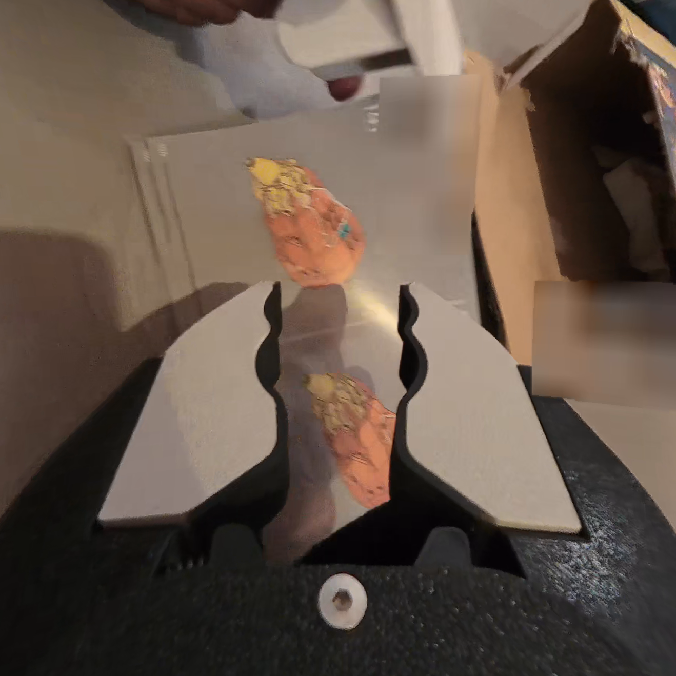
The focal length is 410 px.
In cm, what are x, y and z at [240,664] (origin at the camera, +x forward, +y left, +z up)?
(4.7, 1.1, -3.5)

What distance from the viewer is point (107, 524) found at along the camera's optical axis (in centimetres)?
6.3

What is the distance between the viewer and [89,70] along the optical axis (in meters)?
0.164

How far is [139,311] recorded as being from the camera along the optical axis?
0.517 ft

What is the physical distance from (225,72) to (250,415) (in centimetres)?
18.9

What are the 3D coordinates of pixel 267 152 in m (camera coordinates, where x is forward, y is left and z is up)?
(0.198, 0.035, 0.092)

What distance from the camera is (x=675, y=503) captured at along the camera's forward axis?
32.0 cm

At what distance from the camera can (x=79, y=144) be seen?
0.157 metres

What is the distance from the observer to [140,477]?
6.9cm

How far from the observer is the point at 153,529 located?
6.3 centimetres

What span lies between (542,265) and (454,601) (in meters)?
0.286

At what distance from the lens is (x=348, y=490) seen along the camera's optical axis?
0.182 meters

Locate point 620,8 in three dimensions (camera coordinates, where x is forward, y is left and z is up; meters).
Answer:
(0.264, -0.190, 0.224)

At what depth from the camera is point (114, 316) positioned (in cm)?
15.3

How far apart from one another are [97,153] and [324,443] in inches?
5.91
